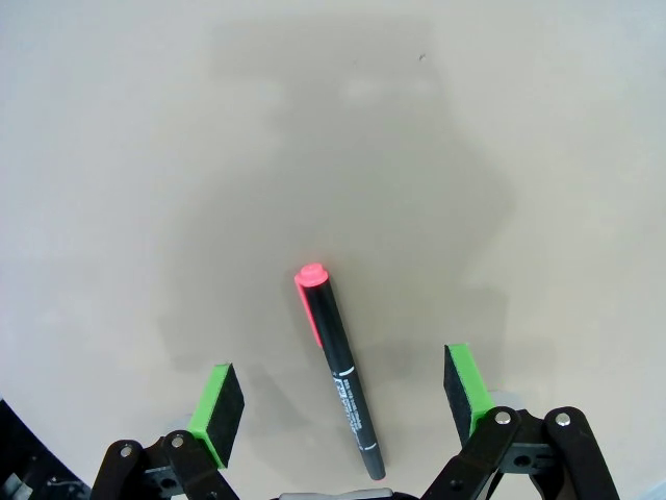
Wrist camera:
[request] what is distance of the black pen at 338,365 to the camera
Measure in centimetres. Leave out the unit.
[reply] 15.3
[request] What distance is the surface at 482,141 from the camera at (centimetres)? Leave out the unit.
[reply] 12.6
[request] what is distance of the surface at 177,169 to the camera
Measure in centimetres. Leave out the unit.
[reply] 13.4
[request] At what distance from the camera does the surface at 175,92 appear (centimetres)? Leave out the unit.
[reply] 12.3
